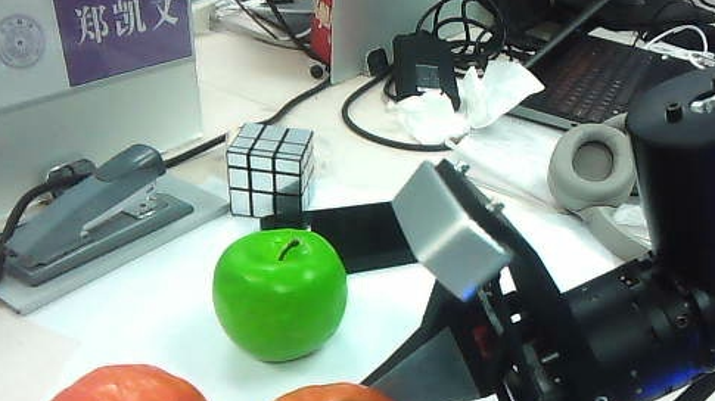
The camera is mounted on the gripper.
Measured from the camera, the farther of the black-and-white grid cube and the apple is the black-and-white grid cube.
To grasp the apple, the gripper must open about 3 inches.
